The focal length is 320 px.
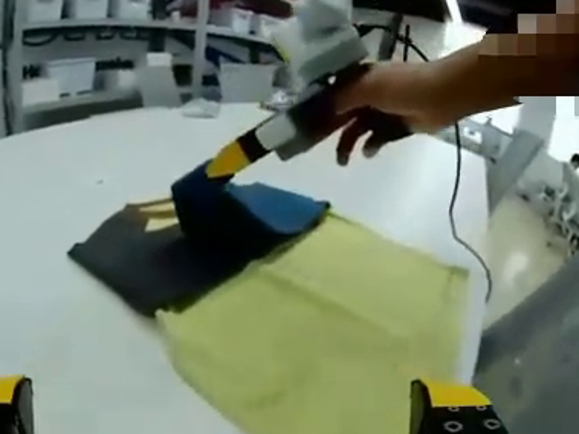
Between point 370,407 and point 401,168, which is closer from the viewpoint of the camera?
point 370,407

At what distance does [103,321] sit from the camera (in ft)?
0.766

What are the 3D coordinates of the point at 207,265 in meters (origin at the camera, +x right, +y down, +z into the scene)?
(-0.086, 0.050, 0.329)

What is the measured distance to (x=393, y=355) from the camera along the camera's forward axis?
10.61 inches

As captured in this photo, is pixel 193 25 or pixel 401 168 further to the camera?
pixel 193 25

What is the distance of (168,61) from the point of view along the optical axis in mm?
2276

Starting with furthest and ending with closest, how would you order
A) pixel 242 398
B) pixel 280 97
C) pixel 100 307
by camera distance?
pixel 280 97 → pixel 100 307 → pixel 242 398

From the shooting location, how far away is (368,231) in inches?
19.19

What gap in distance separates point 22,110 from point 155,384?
2.051 m

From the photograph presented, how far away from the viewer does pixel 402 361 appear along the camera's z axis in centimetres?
26.4

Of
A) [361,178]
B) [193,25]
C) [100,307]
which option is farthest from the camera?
[193,25]

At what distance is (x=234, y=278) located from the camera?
32.3 centimetres

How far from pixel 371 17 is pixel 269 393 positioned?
21.020ft

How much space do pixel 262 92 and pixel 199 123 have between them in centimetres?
93.6

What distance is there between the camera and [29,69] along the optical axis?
169.9cm

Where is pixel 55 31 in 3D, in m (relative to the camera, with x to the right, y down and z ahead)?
(-1.727, -1.539, 1.753)

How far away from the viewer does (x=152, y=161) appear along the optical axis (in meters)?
0.603

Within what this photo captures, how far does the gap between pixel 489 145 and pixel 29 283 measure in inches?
244.52

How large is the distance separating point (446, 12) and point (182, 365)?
653.5cm

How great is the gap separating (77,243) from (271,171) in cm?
41.4

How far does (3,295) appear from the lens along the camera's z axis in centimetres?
21.7

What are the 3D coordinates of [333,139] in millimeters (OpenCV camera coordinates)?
(153, -256, 1061)
